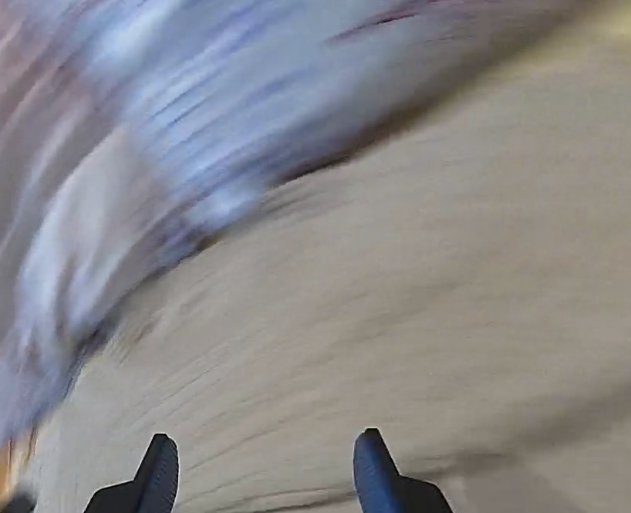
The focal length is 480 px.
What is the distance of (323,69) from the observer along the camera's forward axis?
220mm

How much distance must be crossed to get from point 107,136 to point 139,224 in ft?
0.223

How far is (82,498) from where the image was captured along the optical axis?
0.285m

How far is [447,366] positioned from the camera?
158 millimetres

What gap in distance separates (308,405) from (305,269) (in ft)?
0.239

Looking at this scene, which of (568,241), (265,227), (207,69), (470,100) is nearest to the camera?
(568,241)

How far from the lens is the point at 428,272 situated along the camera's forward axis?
0.603ft

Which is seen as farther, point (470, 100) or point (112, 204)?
point (112, 204)

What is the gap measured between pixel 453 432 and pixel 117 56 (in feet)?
0.857

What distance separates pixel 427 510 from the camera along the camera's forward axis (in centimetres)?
8.2

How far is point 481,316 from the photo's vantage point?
158 millimetres

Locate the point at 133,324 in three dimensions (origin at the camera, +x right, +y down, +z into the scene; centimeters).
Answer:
(-14.1, 5.0, 34.5)

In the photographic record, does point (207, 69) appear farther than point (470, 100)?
Yes

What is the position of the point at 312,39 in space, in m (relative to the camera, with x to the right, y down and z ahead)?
(0.000, -0.104, 0.212)

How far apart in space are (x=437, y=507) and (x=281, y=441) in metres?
0.121

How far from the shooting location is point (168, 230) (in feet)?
1.055

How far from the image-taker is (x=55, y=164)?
11.92 inches

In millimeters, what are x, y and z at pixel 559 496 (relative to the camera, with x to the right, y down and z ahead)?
(71, 64, 108)

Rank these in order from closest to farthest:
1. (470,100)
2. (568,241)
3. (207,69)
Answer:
(568,241), (470,100), (207,69)

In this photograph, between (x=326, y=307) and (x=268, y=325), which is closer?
(x=326, y=307)

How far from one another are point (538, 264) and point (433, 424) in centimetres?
6.5

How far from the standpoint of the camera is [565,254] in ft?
0.477

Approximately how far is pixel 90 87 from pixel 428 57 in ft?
0.727
